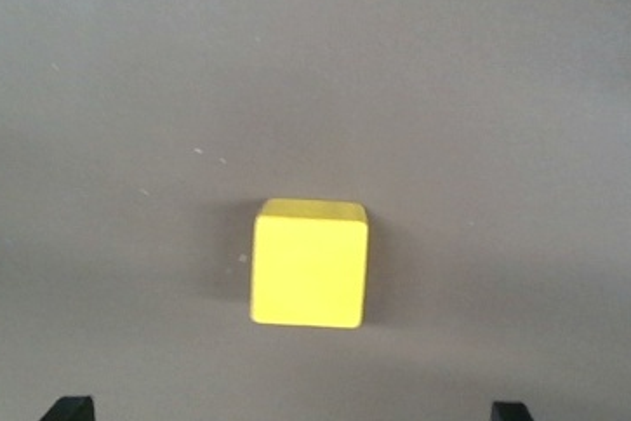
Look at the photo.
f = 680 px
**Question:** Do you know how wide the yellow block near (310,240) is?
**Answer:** Just about 4.9 cm.

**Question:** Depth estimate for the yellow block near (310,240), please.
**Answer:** I'd say 29.6 cm.

